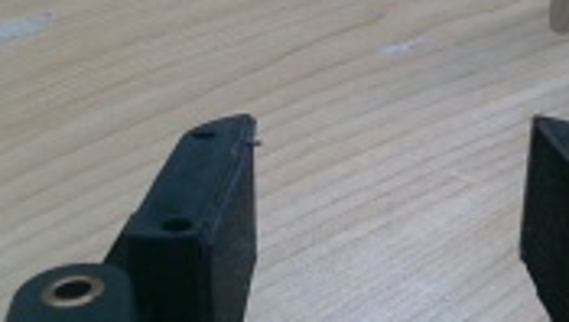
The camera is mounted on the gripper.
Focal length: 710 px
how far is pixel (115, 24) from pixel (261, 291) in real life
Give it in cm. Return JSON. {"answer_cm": 12.1}
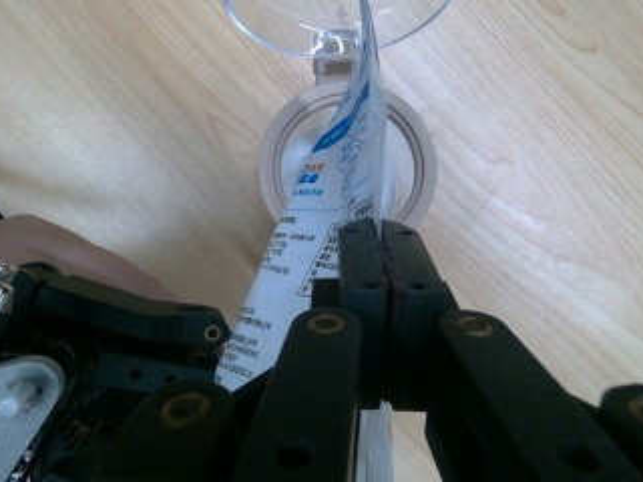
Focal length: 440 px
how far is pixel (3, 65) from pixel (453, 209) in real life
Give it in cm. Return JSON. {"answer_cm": 30.2}
